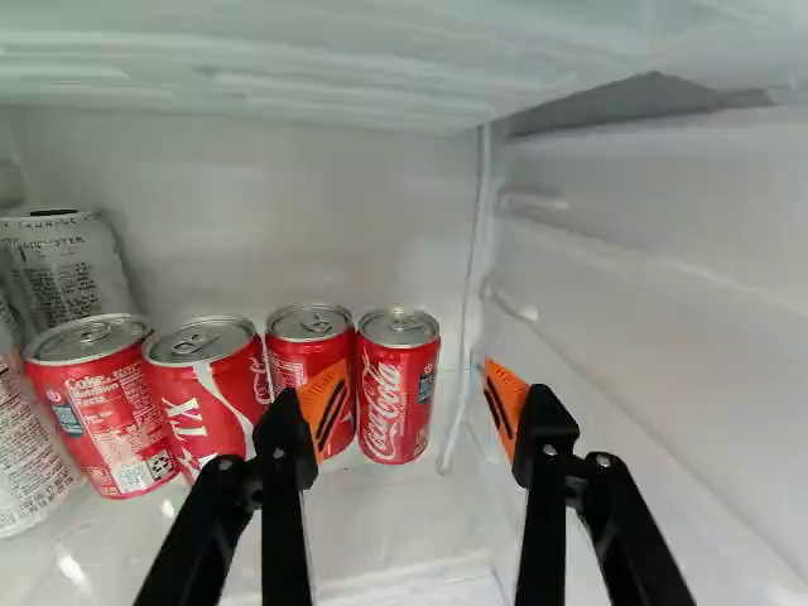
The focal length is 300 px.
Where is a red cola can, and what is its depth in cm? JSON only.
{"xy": [399, 390], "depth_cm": 19.0}
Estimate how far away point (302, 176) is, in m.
0.242
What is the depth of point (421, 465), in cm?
40.7
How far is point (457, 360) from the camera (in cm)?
35.3
